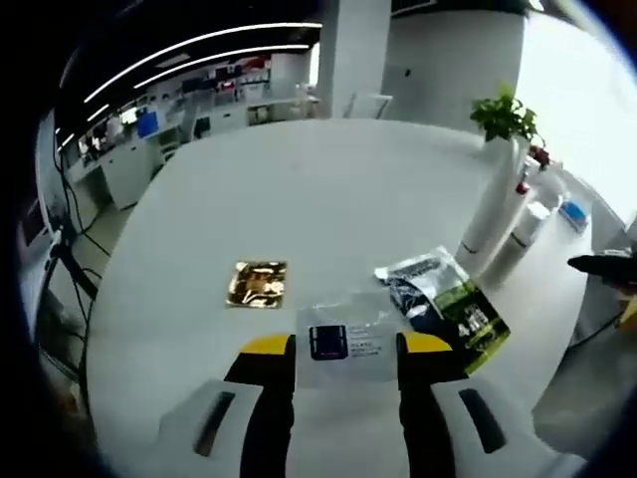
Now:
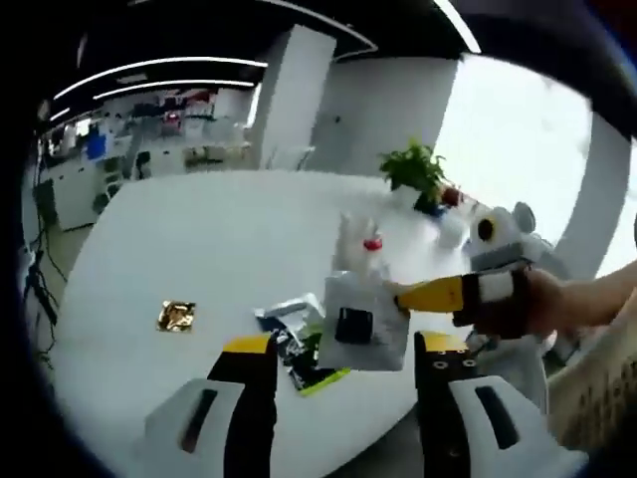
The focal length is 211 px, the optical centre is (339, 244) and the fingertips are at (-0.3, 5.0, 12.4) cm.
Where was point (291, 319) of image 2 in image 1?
[424, 280]
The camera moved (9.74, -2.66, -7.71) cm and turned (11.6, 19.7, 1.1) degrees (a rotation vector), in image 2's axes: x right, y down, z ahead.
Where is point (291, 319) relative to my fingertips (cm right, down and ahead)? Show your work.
Same point in image 1: (424, 280)
Lens distortion: too large to triangulate
Depth ~ 32.5 cm
Right of the camera ~ -7.9 cm
Down from the camera ~ 12.2 cm
From the fingertips = (right, down, depth) - fingertips = (-7.9, 12.2, 32.5) - (-0.3, 5.0, 12.4) = (-7.6, 7.2, 20.1) cm
If I closed now, would that point be between the fingertips? no
